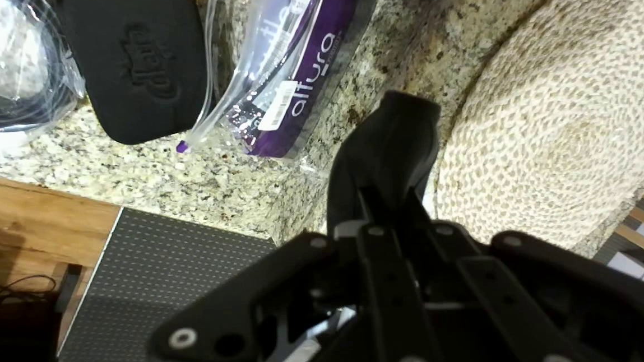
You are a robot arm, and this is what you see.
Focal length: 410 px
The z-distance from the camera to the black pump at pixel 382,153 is 15.9 cm.
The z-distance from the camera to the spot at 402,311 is 8.6 cm.
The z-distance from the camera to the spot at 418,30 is 35.8 cm.
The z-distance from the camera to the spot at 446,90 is 37.5 cm.
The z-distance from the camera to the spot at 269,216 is 50.4 cm.
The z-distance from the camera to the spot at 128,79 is 31.6 cm.
